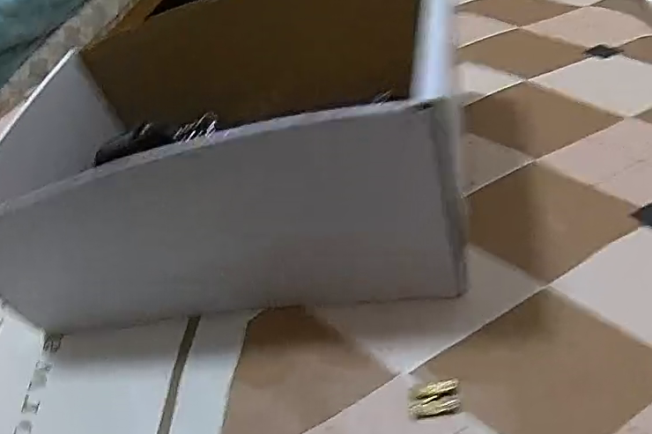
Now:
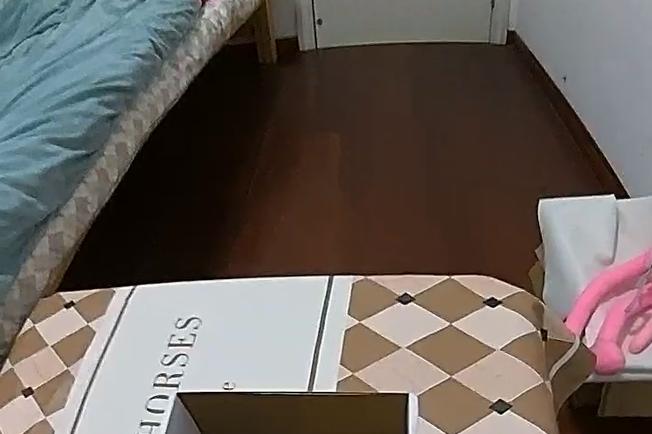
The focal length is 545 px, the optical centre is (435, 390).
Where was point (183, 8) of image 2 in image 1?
out of view
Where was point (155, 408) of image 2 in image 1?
hidden
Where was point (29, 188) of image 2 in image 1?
[4, 11]
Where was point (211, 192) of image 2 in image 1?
hidden
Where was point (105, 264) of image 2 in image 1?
hidden
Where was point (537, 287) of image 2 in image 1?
hidden
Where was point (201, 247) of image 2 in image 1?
hidden
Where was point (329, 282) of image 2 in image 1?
out of view
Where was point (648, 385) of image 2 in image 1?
out of view
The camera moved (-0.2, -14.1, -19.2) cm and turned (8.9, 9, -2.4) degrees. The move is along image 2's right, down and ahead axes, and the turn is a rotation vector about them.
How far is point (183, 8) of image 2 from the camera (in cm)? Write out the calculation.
Match in image 1: out of view, so can't triangulate
Depth by eye ≈ 99.6 cm
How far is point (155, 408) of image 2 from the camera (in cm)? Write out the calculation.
Match in image 1: hidden, so can't triangulate
Depth by eye ≈ 43.8 cm
